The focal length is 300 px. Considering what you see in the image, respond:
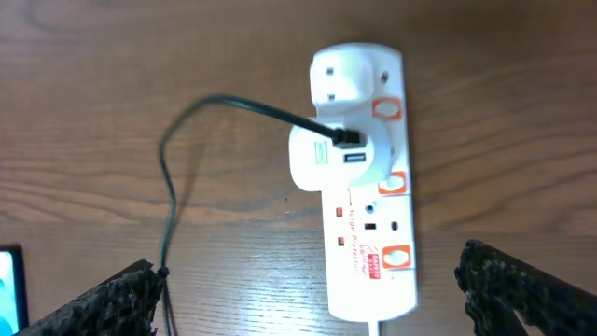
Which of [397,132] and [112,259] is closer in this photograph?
[397,132]

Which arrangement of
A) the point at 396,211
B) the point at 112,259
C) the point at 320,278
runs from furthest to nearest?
the point at 112,259 → the point at 320,278 → the point at 396,211

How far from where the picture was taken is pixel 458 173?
0.233 meters

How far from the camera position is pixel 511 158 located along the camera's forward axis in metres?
0.224

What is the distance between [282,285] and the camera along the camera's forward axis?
27.2 cm

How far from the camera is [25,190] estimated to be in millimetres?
360

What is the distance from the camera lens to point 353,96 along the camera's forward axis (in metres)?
0.225

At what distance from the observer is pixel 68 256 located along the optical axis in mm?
341

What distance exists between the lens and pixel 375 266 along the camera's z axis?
223mm

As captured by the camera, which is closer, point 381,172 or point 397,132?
point 381,172

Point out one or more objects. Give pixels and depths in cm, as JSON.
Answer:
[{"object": "white socket", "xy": [367, 215], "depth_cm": 22.5}, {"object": "white adapter", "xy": [340, 153], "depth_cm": 19.7}]

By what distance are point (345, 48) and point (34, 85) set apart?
37.1 cm

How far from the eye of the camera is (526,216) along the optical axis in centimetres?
22.1

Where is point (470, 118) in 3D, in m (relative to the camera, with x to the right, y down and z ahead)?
(0.135, -0.037, 0.231)

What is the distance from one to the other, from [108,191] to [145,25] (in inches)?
7.12

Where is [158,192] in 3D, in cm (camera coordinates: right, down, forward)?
(-14.0, 2.7, 30.8)

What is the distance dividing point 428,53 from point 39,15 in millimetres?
434
